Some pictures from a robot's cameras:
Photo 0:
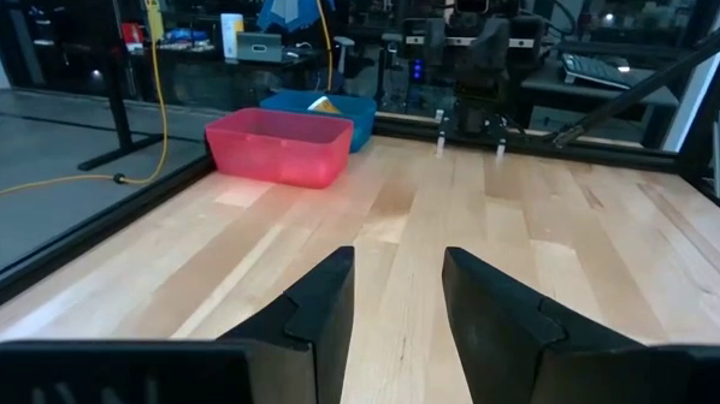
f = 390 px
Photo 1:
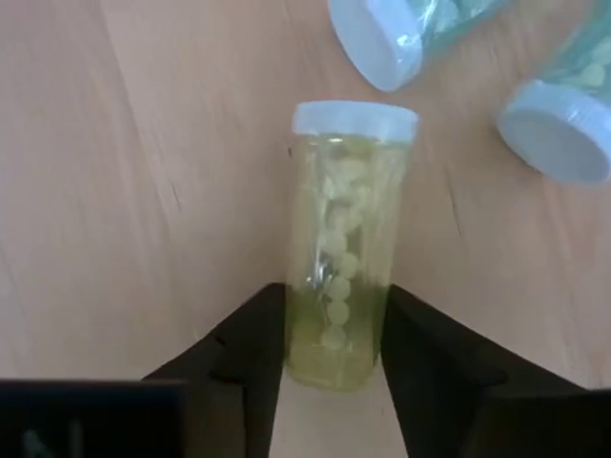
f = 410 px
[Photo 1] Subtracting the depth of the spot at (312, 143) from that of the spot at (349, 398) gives 2.1 cm.
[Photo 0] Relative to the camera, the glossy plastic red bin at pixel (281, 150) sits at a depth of 51.1 cm.
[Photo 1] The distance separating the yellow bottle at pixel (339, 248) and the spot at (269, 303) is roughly 1.9 cm.
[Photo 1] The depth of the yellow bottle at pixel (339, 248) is 8.9 cm.
